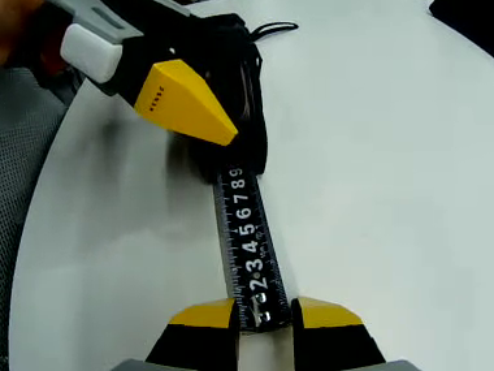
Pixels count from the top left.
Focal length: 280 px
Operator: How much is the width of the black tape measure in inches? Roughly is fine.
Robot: From the image, the width of the black tape measure is estimated at 1 in.
